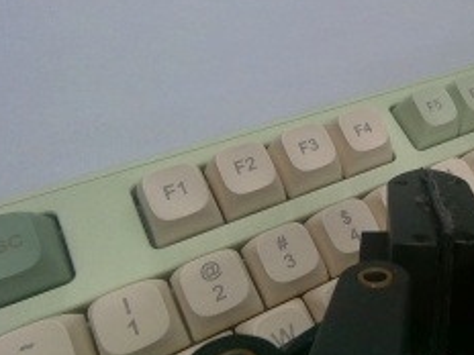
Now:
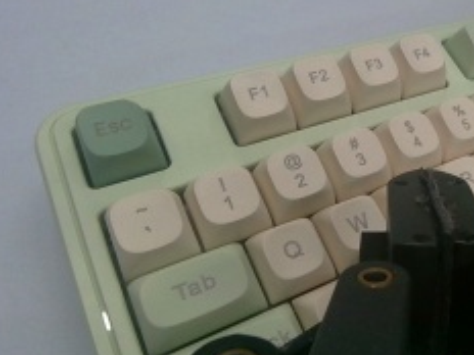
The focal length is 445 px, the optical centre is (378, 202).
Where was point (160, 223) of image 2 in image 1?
out of view
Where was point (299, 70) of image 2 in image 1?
[222, 160]
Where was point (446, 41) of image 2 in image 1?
[394, 107]
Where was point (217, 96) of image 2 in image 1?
[134, 190]
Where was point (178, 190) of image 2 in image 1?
[80, 309]
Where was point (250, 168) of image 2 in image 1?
[165, 276]
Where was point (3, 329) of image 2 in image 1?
out of view
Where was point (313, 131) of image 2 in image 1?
[243, 224]
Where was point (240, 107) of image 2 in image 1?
[152, 208]
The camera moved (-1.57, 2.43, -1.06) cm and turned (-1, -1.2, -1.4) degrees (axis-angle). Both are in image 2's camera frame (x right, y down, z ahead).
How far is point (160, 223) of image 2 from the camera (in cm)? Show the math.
Same point in image 1: out of view, so can't triangulate
Depth ~ 10.2 cm
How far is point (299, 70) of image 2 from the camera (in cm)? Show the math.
Same point in image 1: (222, 160)
Lens distortion: small
With the camera's turn undone = (222, 160) rotated by (1, 1.2, 1.4) degrees = (233, 149)
Shift in y = 149 - 70 = 79 px
Pixels from centre = 149 - 202 = -53 px
Depth = (focal length * move down - pixels from centre * move ahead) / shift = (445 * 2.43 - (-53) * (-1.06)) / 79 = (1081.35 - 56.18) / 79 = 1025.17 / 79 = 13.0 cm
